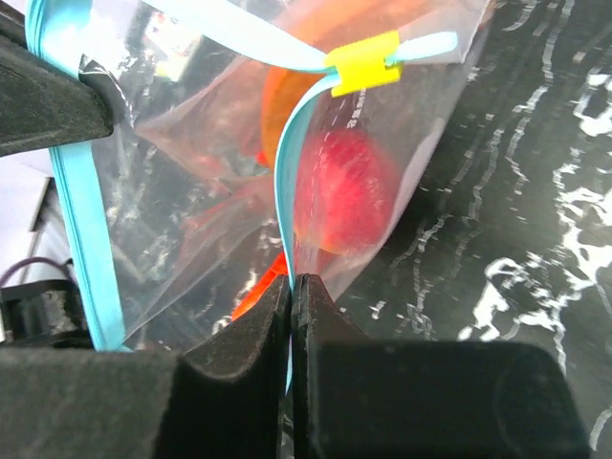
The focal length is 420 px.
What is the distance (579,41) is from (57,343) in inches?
18.60

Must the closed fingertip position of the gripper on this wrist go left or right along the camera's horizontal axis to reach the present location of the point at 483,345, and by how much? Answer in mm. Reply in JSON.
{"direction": "right", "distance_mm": 19}

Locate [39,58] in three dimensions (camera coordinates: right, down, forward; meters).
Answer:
(-0.067, -0.043, 0.106)

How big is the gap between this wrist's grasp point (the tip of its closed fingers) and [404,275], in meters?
0.19

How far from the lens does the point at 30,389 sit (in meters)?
0.03

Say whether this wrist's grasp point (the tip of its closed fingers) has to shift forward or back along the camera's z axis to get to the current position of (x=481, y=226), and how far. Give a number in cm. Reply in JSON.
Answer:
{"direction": "forward", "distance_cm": 13.9}

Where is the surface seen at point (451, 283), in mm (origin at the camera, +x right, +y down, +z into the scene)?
(105, 39, 295)

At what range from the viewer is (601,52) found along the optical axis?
0.26 metres

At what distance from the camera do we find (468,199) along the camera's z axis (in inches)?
11.61

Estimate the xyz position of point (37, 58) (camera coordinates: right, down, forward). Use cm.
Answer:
(-6.7, -4.3, 10.5)

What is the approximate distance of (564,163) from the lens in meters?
0.26

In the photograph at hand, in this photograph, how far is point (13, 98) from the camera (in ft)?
0.35

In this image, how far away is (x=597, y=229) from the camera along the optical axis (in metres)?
0.25

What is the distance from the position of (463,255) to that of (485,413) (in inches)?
11.03

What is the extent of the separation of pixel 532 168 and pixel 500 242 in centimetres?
5.3

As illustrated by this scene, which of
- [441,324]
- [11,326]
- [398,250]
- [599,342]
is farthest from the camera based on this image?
[11,326]

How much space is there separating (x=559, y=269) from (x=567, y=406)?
26.7 centimetres

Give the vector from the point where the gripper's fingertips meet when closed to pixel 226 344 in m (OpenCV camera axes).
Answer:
(-0.012, 0.004, -0.067)

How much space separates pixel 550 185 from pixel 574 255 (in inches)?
1.86

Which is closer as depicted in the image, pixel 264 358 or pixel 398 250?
pixel 264 358

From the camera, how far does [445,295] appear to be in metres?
0.30

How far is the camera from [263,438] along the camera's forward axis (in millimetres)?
84

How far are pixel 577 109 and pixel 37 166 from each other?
2.282ft

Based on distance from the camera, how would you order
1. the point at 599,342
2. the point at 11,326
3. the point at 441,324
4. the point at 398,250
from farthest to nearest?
1. the point at 11,326
2. the point at 398,250
3. the point at 441,324
4. the point at 599,342

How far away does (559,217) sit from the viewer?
0.26 m

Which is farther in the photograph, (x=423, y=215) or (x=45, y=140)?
(x=423, y=215)
